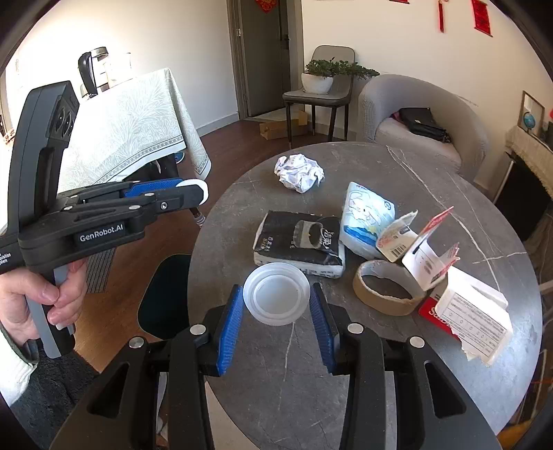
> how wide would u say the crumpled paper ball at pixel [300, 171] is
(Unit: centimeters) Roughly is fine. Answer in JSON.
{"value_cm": 6}
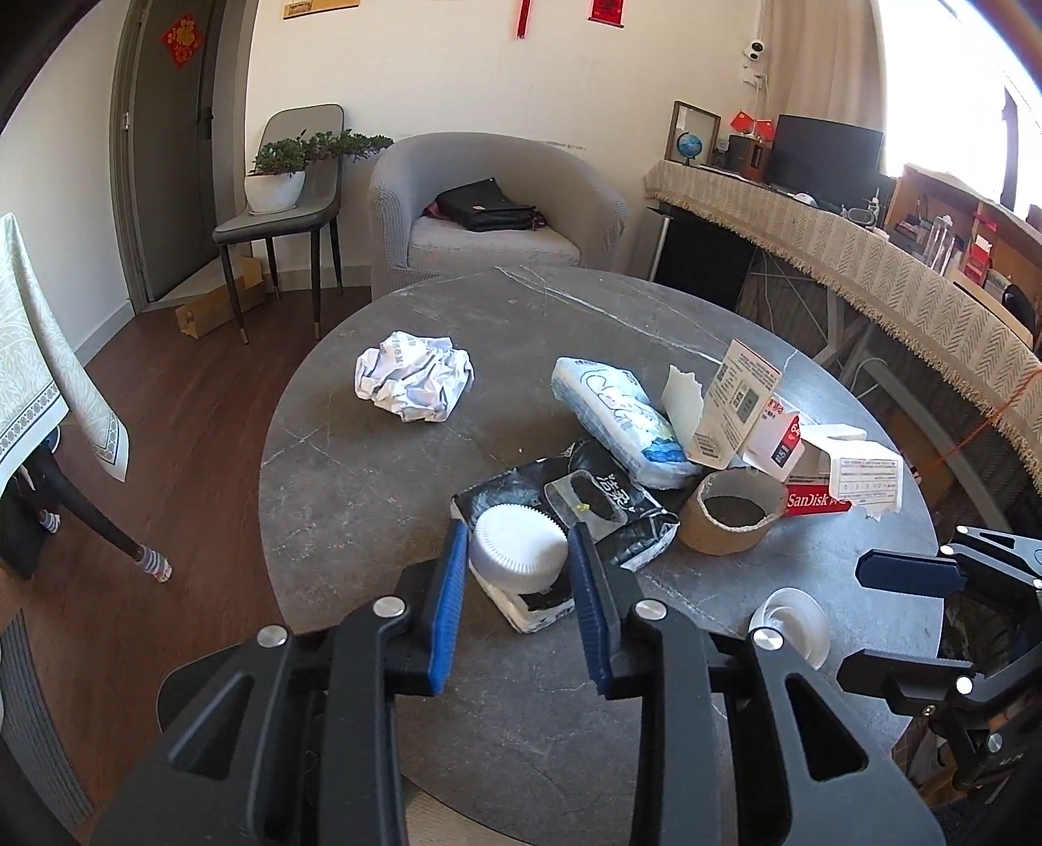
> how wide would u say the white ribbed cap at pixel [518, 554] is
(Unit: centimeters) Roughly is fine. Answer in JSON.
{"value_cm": 3}
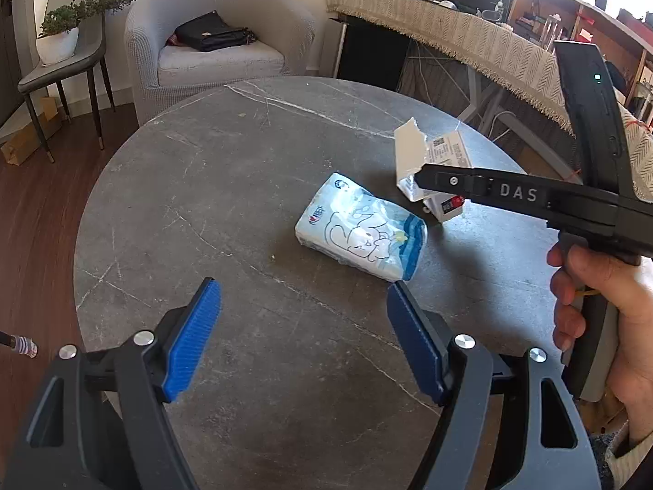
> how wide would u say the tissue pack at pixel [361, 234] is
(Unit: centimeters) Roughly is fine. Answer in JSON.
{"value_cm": 7}
